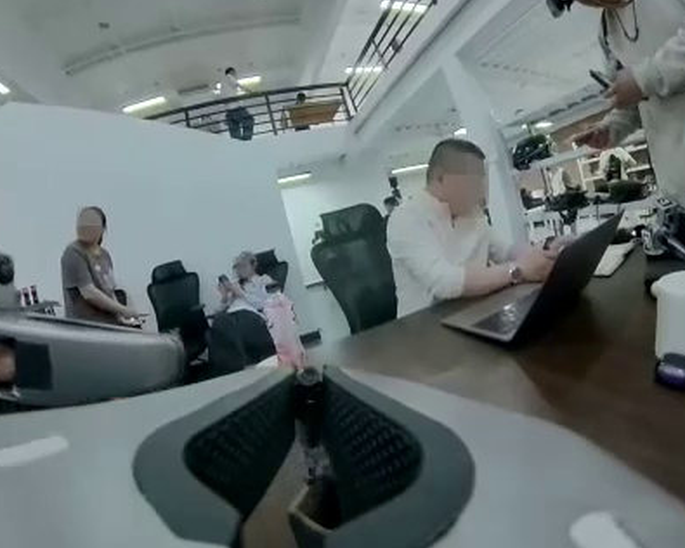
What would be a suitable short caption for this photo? Gripper's view of a busy office workspace
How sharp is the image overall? Somewhat soft and slightly blurry
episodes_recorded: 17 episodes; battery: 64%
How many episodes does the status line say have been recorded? The status line says 17 episodes have been recorded.
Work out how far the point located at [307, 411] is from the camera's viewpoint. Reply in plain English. By my estimate, the point located at [307, 411] is 0.10 m from the camera.
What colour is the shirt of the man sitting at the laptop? His shirt is white.
